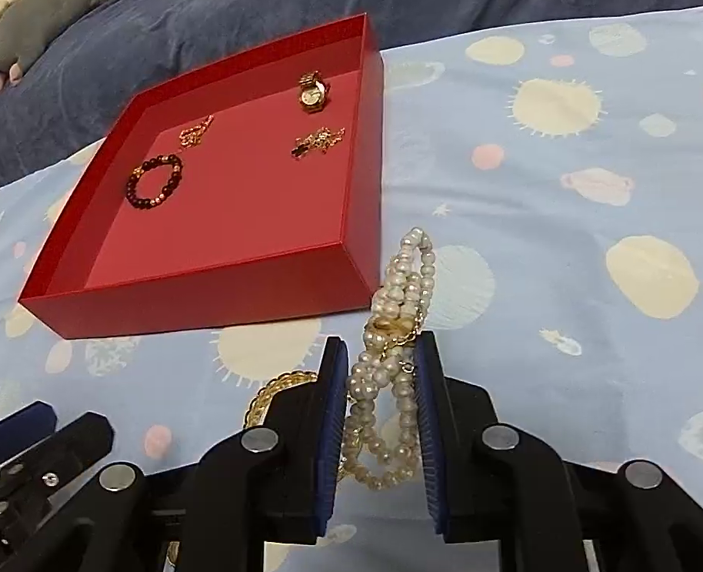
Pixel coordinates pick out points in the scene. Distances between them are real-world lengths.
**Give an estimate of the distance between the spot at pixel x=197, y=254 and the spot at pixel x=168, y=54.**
The distance is about 0.698 m.

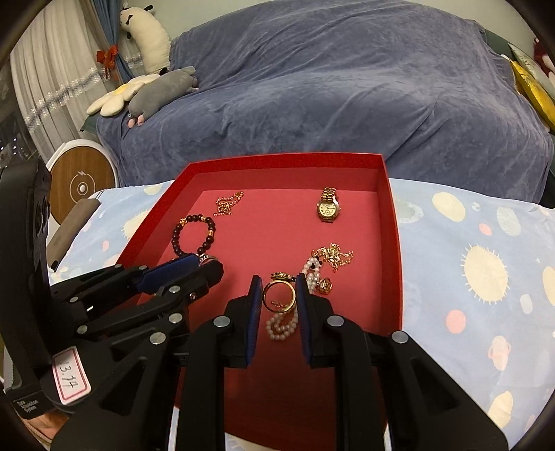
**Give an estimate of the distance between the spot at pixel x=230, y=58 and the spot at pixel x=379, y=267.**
The distance is about 1.255 m.

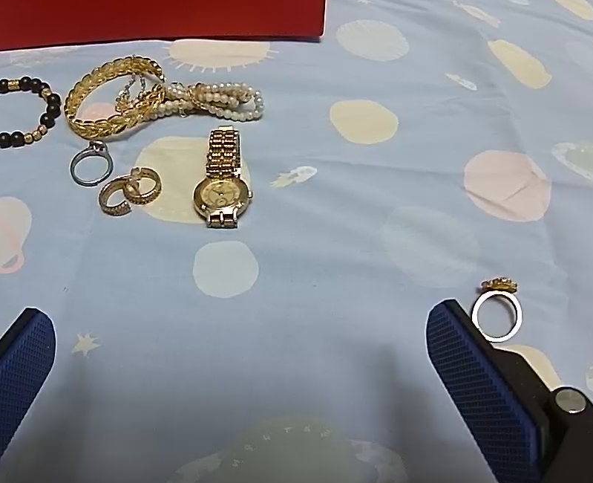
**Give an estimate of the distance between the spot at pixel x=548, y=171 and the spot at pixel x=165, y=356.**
The distance is about 0.200 m.

